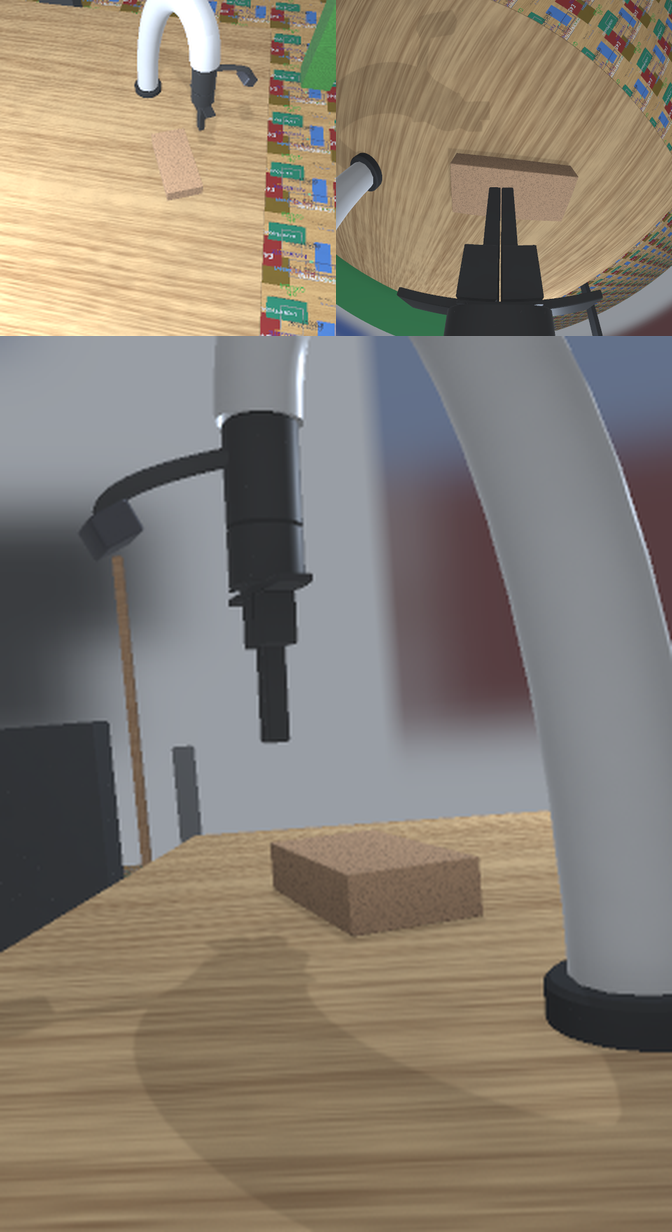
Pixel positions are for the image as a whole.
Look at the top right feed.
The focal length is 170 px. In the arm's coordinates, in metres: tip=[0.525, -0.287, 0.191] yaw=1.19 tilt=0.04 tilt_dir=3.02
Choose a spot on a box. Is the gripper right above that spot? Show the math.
Box: at (527, 178)
Going straight down, the gripper lands at: (503, 145)
Gap right in the picture ≈ 0.038 m
Gap up in the picture ≈ -0.036 m
Picture right, in the arm's axes = (cos(yaw), sin(yaw)) = (cos(1.19), sin(1.19)) = (0.372, 0.928)
Picture up, in the arm's axes = (-sin(yaw), cos(yaw)) = (-0.928, 0.372)
Move = gap right × picture right + gap up × picture up = 0.038 × (0.372, 0.928) + (-0.036) × (-0.928, 0.372) = (0.048, 0.022) m
New position = tip + move = (0.525, -0.287) + (0.048, 0.022) = (0.573, -0.265) m
Distance to move = √(0.048² + 0.022²) = 0.053 m
Lined up (within 0.02 m)? 0.053 ≥ 0.02, so no
